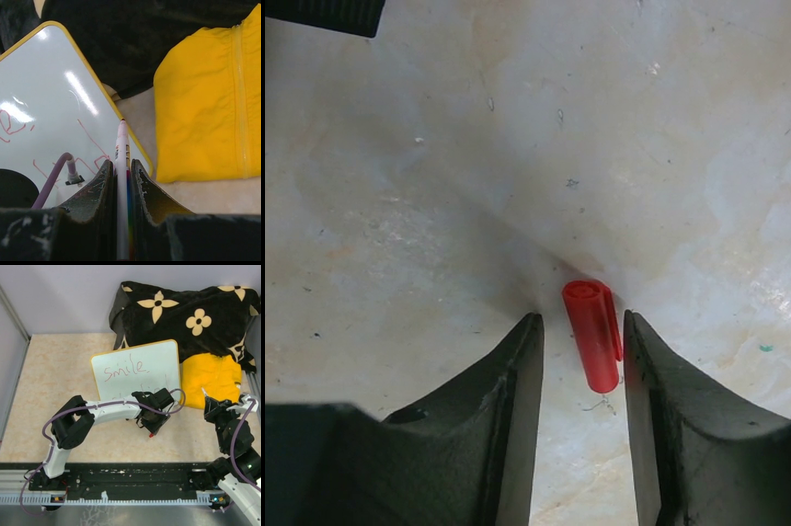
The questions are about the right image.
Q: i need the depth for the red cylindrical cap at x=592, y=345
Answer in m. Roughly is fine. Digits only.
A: 0.15
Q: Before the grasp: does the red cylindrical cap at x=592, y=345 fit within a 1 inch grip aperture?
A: yep
